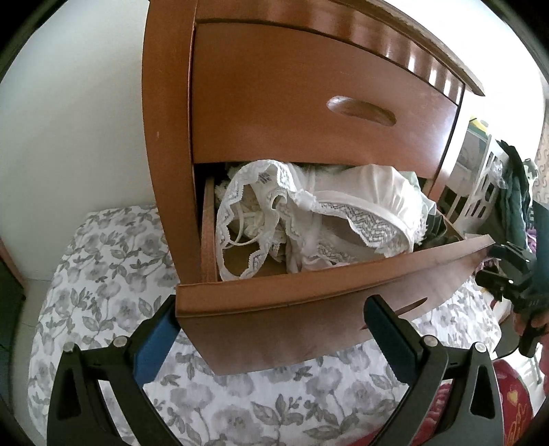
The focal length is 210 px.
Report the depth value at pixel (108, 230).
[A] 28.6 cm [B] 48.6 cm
B
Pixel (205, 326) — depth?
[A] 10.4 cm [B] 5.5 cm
A
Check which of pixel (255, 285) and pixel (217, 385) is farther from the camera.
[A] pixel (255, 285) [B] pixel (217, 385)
B
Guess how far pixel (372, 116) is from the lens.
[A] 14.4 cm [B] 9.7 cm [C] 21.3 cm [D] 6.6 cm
C
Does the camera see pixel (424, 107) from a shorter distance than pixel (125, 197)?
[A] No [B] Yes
B
